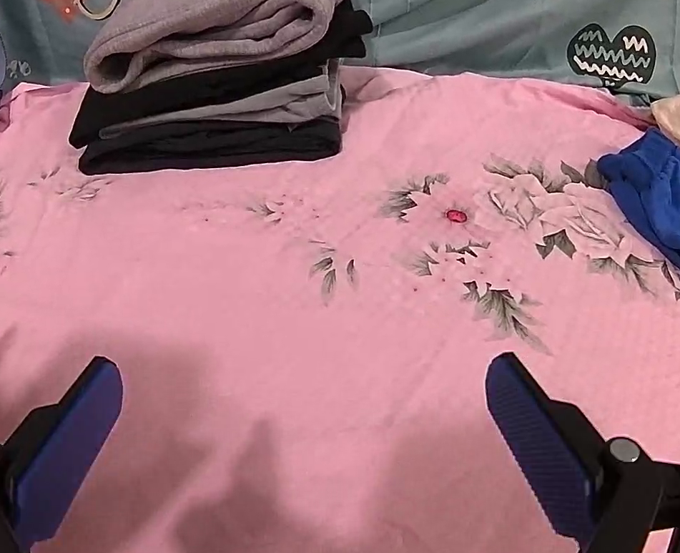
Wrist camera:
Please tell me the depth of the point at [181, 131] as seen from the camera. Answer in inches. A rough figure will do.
I'd estimate 14in.
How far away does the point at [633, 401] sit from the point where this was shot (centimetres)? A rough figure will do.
The camera is 20cm from the point at [633, 401].
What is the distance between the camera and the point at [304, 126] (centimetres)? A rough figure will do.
The point at [304, 126] sits about 37cm away.
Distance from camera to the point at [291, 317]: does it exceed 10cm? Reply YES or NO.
YES
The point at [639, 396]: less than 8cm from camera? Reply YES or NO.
NO
